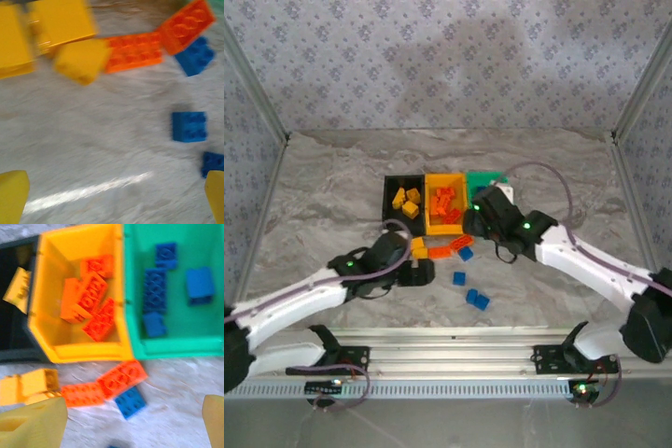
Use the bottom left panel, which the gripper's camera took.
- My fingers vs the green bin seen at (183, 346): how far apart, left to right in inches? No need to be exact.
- Right by 2 in
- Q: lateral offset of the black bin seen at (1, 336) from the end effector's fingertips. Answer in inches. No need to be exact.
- Left by 9 in
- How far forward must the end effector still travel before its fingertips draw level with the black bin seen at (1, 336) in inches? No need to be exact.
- About 8 in
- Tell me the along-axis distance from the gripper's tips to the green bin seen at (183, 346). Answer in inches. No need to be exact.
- About 5 in
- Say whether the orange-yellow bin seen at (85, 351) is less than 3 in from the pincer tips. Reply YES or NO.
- NO
